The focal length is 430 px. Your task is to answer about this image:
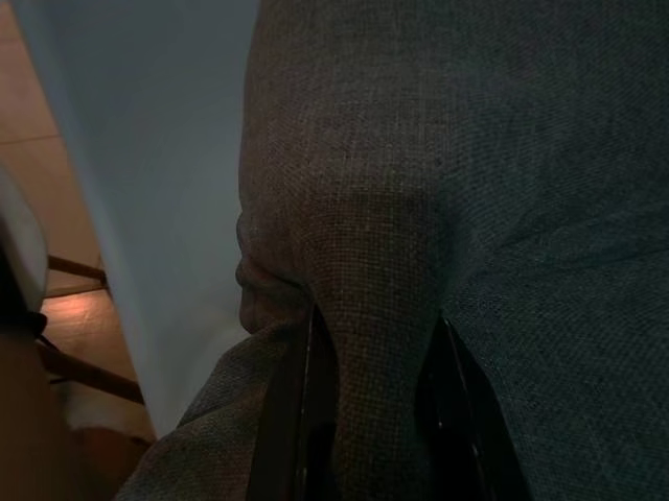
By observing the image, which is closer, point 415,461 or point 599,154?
point 415,461

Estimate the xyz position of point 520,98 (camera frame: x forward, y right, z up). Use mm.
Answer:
(86, 37, 31)

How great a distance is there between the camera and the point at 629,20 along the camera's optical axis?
9.9 cm

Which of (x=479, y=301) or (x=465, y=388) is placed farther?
(x=479, y=301)

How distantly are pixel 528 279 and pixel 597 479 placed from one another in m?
0.04

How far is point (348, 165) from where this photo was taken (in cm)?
7.5

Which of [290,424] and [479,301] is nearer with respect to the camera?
[290,424]

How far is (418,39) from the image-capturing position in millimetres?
89

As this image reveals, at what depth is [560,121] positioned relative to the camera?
0.09 metres

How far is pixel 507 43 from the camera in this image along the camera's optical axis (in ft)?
0.30

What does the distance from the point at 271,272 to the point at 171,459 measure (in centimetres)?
5.6

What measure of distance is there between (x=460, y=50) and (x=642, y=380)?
0.08 m

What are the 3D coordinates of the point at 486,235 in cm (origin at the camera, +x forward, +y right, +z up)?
(8.3, 2.9, 0.3)

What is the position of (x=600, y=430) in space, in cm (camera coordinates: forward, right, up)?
(8.8, 5.5, -3.8)

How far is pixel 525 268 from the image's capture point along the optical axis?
0.329ft

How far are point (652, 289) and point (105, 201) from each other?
0.30 m

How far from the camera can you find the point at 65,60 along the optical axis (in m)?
0.26

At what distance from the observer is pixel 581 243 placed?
0.338 feet

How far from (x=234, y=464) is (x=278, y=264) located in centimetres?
4.9

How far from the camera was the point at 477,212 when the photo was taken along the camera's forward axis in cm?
7.7

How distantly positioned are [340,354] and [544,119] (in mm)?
64
